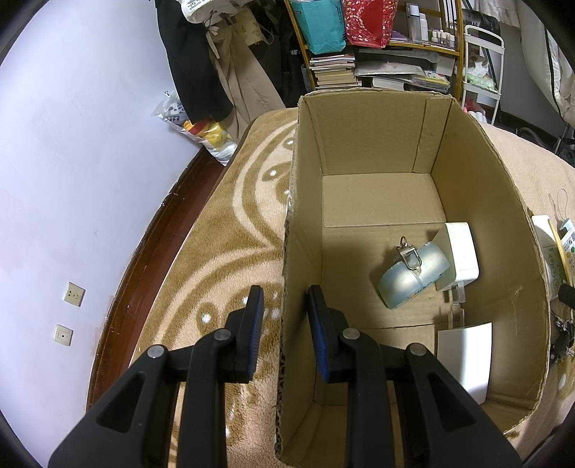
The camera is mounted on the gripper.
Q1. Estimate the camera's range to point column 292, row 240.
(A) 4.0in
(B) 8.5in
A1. A

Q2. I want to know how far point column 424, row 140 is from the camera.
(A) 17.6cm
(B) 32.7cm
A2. A

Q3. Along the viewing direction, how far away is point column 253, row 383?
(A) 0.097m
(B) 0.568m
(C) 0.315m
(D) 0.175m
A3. D

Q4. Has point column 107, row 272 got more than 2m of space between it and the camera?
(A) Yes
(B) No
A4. B

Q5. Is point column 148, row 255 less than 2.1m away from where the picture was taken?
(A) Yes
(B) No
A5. A

